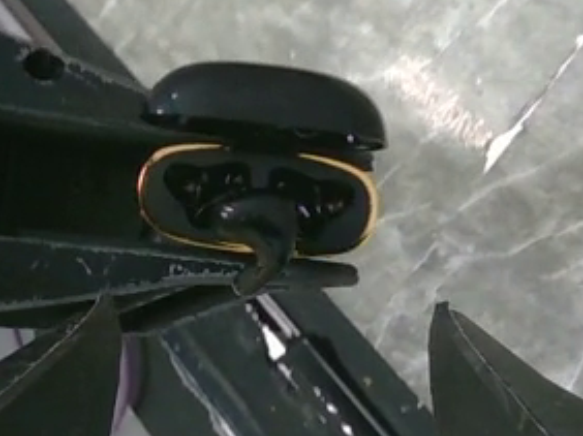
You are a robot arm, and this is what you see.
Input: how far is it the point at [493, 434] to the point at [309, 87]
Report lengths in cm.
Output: 9.1
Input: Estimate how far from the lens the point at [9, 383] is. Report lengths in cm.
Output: 10.4
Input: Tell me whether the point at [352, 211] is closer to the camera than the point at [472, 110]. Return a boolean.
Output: true
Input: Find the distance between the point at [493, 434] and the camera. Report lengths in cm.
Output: 9.8
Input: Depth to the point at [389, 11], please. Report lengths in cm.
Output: 38.5
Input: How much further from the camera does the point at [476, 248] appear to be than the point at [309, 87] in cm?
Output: 19.1
